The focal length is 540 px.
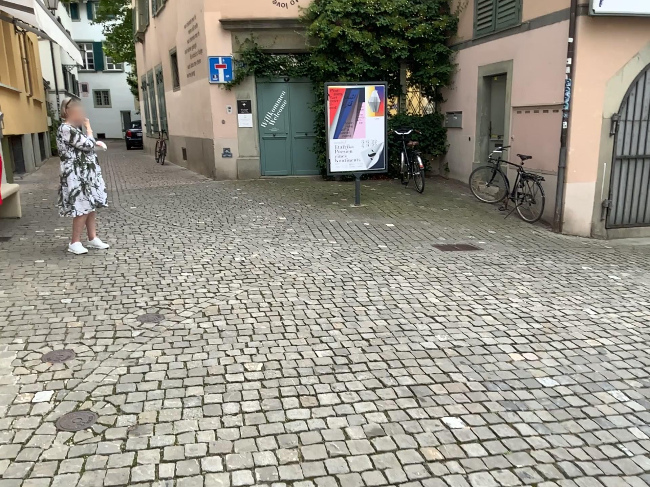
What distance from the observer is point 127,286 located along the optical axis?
4.55m

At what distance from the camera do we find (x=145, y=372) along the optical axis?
3064 millimetres

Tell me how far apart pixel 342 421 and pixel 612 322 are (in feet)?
8.54

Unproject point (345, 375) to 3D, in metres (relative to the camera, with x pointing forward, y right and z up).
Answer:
(3.10, 0.15, -0.76)

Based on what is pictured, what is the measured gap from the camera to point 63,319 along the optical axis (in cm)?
380

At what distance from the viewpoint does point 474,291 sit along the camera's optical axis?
4723mm

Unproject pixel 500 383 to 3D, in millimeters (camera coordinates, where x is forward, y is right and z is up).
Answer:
(3090, 1034, -798)

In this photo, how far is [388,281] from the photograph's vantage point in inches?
193

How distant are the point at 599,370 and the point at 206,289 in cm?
296

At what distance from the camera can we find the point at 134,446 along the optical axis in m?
2.38

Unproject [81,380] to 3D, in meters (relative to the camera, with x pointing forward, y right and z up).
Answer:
(2.95, -1.30, -0.75)

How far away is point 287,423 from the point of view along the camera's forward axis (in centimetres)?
260

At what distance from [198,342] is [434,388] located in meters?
1.51

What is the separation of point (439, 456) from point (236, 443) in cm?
90

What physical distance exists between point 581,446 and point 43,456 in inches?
94.7

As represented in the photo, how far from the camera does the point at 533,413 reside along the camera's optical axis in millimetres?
2785

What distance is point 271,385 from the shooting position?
9.69 ft
